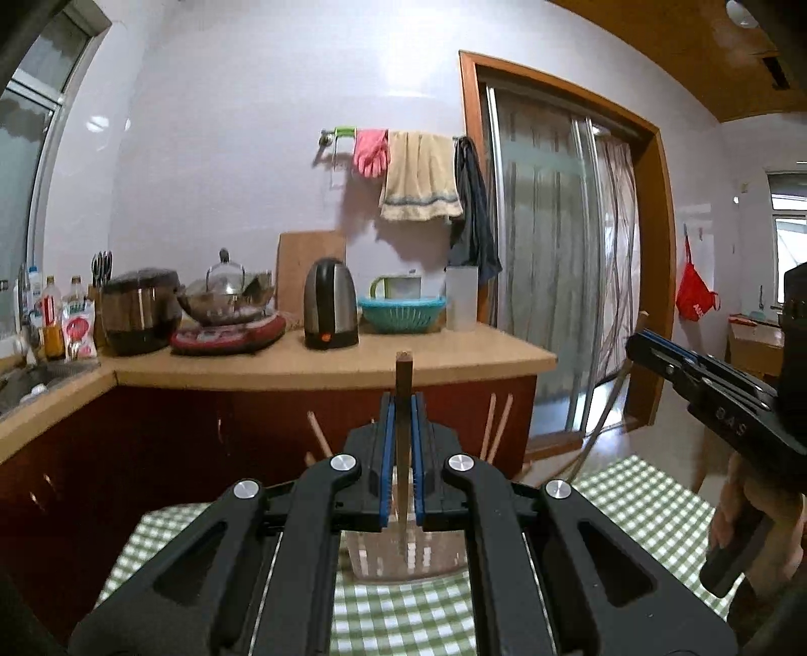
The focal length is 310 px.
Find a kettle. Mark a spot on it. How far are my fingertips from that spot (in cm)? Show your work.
Where the fingertips would meet: pixel (402, 407), depth ≈ 13.1 cm
Kettle: pixel (329, 294), depth ≈ 74.8 cm
Forward = object depth - fingertip depth = 74.8 - 13.1 = 61.7 cm
Right of the fingertips ≈ -18.1 cm
Down from the fingertips ≈ -11.2 cm
Total distance = sqrt(forward^2 + right^2 + down^2) = sqrt(61.7^2 + (-18.1)^2 + (-11.2)^2) = 65.3 cm
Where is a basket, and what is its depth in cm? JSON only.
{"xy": [391, 315], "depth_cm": 92.8}
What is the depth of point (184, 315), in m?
0.94
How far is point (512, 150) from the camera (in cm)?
144.2
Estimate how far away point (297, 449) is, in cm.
64.7
